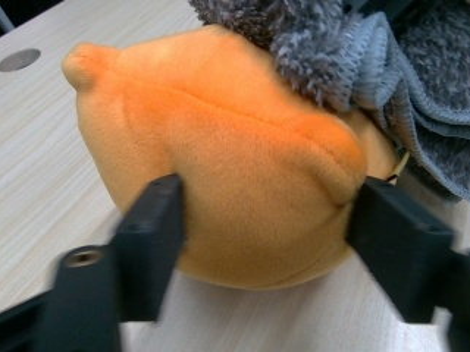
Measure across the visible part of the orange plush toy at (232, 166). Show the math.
Physical size ≈ 10.2 cm
Endpoints: (67, 60), (343, 238)
Size in pixels = √((343 - 67)² + (238 - 60)²) = 328 px
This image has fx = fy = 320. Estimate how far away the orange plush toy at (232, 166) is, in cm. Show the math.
Depth = focal length · physical size / size in pixels = 320 · 10.2 / 328 = 10.0 cm
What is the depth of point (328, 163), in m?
0.081
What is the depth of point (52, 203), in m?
0.223
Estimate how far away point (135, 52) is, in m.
0.103
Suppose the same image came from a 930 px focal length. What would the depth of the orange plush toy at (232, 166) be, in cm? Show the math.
Depth = focal length · physical size / size in pixels = 930 · 10.2 / 328 = 28.9 cm
